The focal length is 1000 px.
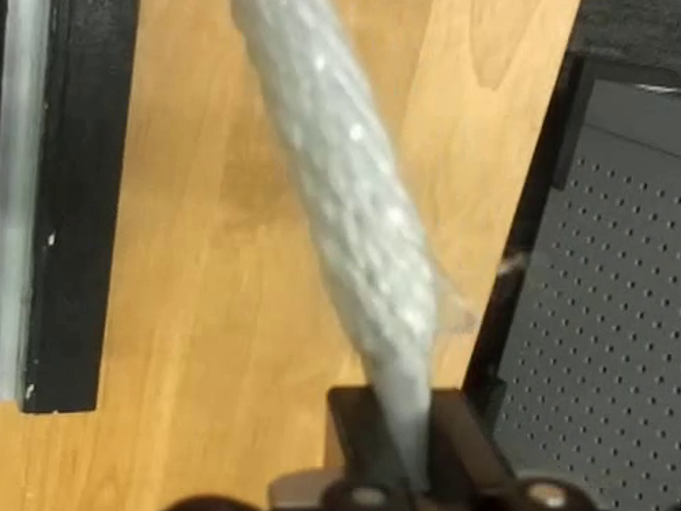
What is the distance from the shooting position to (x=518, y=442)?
125.8 centimetres

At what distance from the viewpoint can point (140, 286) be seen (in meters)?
0.40

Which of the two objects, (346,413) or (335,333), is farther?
(335,333)

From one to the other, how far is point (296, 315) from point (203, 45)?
0.413ft

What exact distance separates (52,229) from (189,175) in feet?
0.29

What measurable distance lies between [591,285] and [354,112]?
1.05 meters

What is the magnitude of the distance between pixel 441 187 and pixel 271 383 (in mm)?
115

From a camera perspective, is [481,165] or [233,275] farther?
[481,165]

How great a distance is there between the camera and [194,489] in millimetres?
451

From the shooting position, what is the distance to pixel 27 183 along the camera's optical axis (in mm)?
312

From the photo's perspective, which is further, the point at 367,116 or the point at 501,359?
the point at 501,359

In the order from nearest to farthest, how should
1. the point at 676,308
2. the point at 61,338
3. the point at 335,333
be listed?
the point at 61,338 → the point at 335,333 → the point at 676,308

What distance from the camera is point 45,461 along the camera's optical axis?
41.1cm

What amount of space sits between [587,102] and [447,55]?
0.79 metres

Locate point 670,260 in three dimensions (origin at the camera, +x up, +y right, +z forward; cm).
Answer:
(-0.8, 33.1, 106.6)

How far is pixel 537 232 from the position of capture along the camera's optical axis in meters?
1.24

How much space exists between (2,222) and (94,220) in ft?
0.10

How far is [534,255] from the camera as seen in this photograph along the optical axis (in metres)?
1.24

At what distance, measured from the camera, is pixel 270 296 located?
0.43m

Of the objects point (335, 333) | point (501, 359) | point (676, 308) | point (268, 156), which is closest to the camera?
point (268, 156)

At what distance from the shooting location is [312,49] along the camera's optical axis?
5.79 inches

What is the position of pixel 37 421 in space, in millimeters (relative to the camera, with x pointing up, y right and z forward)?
(-69, -127, 403)

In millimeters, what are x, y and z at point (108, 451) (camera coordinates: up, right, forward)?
(-86, -102, 423)
